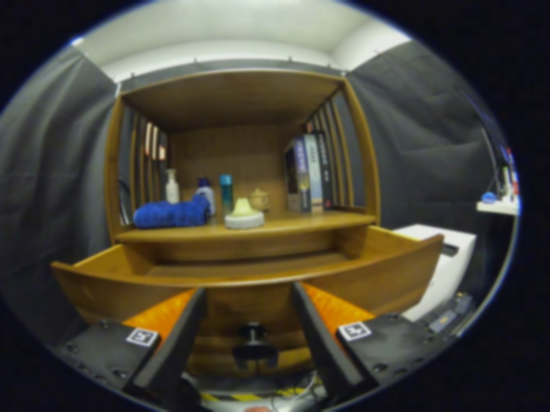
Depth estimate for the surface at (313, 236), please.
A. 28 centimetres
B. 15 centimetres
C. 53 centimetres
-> C
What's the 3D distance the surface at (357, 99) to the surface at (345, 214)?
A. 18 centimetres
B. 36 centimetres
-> B
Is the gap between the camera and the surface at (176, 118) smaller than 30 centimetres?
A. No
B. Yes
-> A
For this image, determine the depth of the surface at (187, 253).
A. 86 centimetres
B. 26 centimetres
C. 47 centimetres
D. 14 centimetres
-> C
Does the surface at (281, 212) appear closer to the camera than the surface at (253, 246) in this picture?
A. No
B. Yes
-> A
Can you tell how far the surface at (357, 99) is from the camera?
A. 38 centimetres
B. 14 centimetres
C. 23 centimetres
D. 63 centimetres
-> A
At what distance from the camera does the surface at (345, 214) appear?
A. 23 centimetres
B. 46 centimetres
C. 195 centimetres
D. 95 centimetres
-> B
